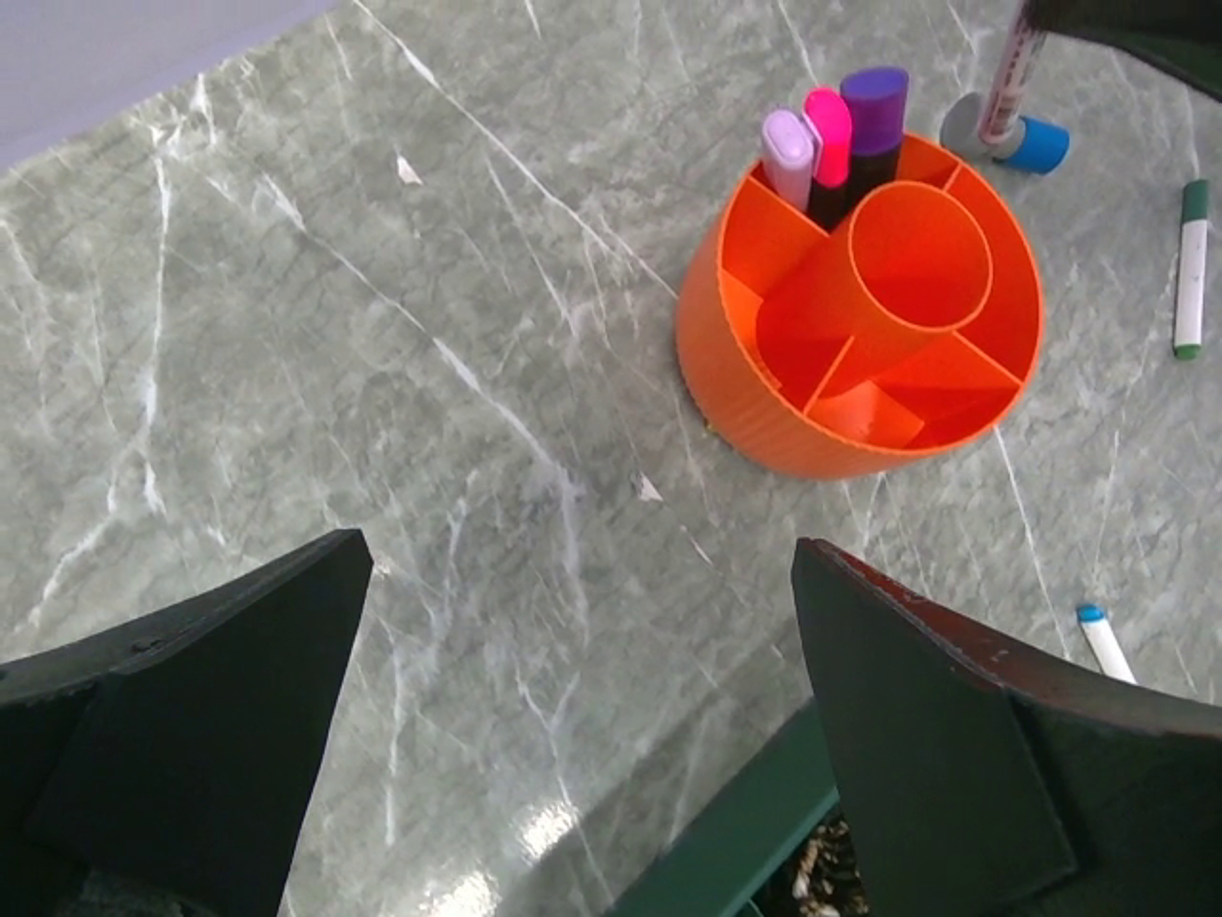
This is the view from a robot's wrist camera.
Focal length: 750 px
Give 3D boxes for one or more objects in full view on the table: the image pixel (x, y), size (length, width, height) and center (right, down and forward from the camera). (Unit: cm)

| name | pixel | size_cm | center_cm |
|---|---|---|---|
| orange pen holder | [894, 337] | [15.3, 13.3, 11.9] | [11.0, -6.2, 34.5] |

